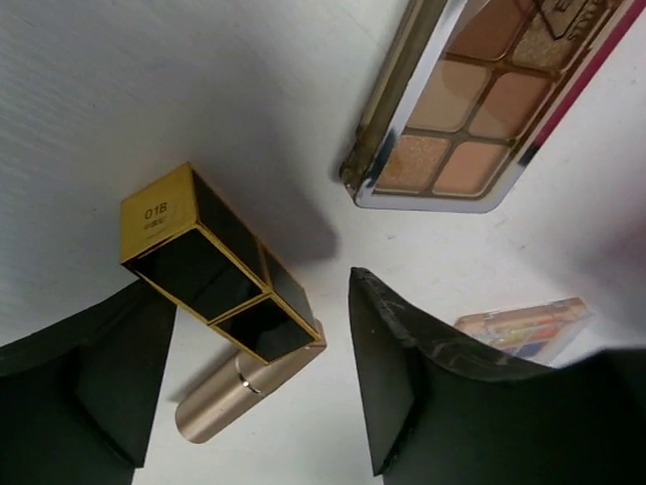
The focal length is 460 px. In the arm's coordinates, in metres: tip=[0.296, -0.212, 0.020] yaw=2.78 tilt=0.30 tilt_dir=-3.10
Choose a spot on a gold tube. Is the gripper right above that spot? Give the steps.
Gold tube: pixel (242, 381)
Going straight down, the gripper lands at: (260, 276)
Offset right in the picture ≈ -0.010 m
Offset up in the picture ≈ -0.054 m
Picture right, in the arm's axes = (cos(yaw), sin(yaw)) = (cos(2.78), sin(2.78)) = (-0.935, 0.354)
Picture up, in the arm's axes = (-sin(yaw), cos(yaw)) = (-0.354, -0.935)
Move = offset right × picture right + offset up × picture up = -0.010 × (-0.935, 0.354) + (-0.054) × (-0.354, -0.935) = (0.028, 0.047) m
New position = tip + move = (0.296, -0.212) + (0.028, 0.047) = (0.324, -0.165) m
Length of the move = √(0.028² + 0.047²) = 0.055 m
Lined up (within 0.02 m)? 0.055 ≥ 0.02, so no
